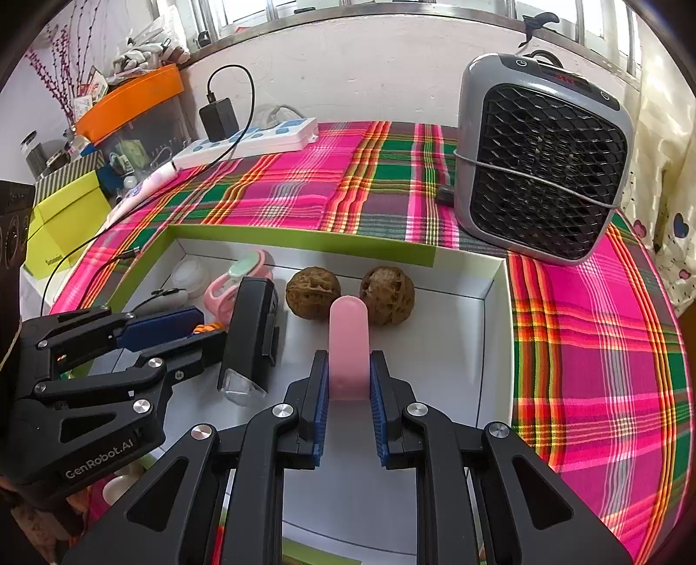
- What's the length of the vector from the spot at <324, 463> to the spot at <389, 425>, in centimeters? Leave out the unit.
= 5.4
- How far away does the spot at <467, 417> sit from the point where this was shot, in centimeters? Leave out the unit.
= 10.7
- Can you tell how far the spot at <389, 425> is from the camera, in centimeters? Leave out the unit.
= 7.3
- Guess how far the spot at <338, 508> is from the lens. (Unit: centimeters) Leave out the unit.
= 8.9
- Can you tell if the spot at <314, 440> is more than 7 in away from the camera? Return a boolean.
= False
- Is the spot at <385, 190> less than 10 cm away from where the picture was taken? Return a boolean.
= False
